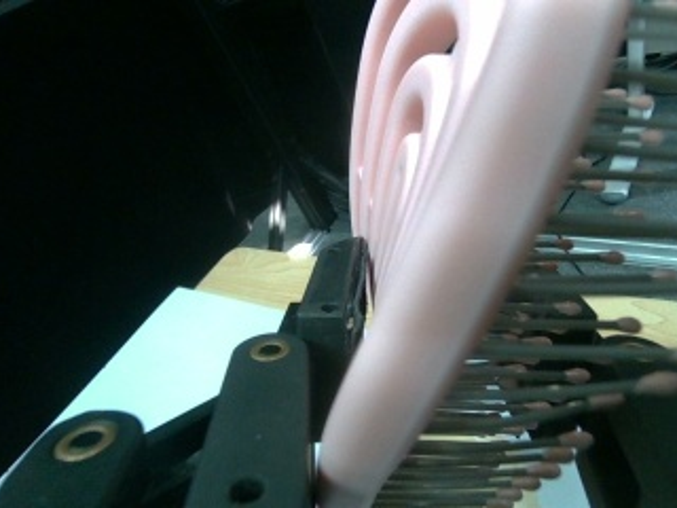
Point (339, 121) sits 143.7 cm from the camera.
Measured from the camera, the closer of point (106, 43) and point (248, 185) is point (106, 43).
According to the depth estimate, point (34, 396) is 105.3 cm from the camera.
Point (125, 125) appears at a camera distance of 114.2 cm.
